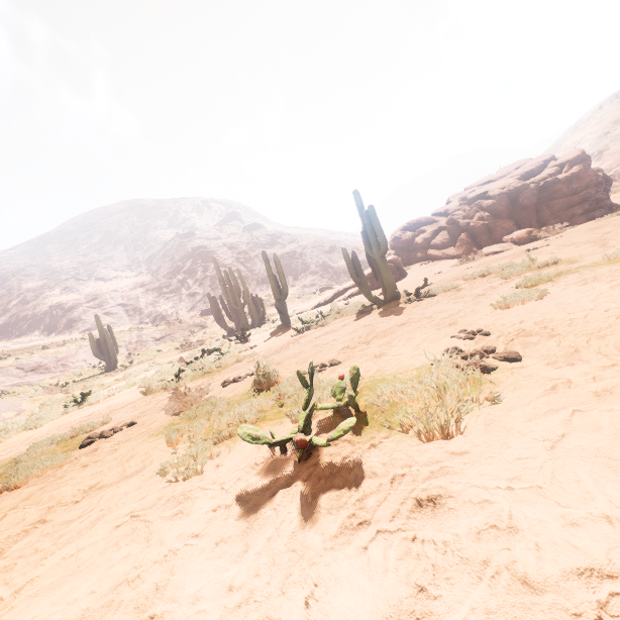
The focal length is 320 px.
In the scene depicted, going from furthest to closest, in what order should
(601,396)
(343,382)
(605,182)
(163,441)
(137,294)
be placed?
(137,294) → (605,182) → (163,441) → (343,382) → (601,396)

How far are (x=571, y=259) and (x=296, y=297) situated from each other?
27978mm

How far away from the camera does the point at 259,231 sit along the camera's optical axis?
68204 mm

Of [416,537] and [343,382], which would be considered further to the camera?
[343,382]

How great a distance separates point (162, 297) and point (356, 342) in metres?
55.0

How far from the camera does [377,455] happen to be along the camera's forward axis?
7.18ft

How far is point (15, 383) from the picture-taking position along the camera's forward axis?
876 inches

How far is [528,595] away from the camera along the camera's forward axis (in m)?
1.08

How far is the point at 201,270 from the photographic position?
188ft

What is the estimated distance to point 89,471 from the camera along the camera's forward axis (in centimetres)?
387

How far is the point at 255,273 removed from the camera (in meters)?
54.6

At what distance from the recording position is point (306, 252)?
55.5m

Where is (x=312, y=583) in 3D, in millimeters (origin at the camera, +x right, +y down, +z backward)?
(10, 1174, -1374)

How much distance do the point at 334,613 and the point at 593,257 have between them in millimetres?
8185

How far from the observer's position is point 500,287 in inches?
273

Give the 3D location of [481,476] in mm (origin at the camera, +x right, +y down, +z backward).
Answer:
(888, 863, -1680)

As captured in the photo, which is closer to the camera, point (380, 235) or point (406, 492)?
point (406, 492)

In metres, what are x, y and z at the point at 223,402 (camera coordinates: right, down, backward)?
(-1.27, 1.36, -4.71)

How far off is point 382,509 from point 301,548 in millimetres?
456

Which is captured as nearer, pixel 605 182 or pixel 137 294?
pixel 605 182

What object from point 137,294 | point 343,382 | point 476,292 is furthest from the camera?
point 137,294

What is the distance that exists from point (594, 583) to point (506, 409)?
4.19 ft

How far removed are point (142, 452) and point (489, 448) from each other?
12.3 feet
